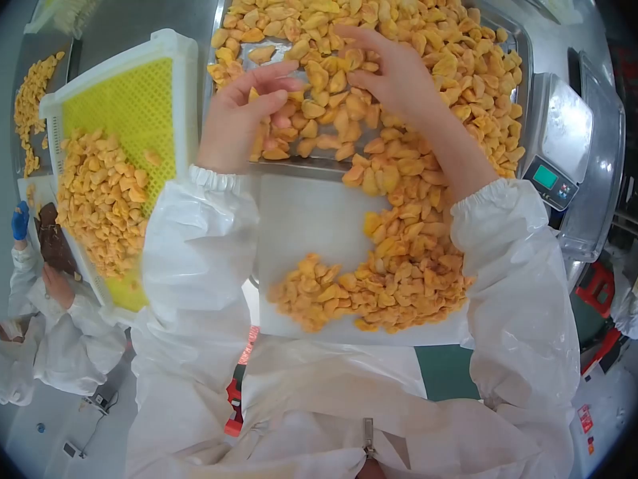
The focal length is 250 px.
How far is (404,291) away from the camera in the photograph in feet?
1.052

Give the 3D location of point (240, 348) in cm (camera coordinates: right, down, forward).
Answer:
(-8.7, 12.4, 24.7)

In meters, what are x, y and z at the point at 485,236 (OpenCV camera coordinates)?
(0.153, -0.001, 0.188)

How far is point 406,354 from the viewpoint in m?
0.443

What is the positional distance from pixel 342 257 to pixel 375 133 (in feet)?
0.580

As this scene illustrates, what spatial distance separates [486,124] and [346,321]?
38.7cm

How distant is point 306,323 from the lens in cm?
39.6

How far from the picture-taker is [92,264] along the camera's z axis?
38.5 centimetres

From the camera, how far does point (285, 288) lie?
0.356 meters

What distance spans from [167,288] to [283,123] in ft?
0.607

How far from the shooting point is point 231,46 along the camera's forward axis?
8.91 inches

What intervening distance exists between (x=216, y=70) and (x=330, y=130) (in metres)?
0.173

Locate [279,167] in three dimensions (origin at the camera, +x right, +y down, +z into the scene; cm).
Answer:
(-5.2, -9.4, 30.8)

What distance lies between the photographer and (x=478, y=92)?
22.7 centimetres

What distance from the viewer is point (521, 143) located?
26.0 centimetres

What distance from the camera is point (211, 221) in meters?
0.182

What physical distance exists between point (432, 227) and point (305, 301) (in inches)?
8.10
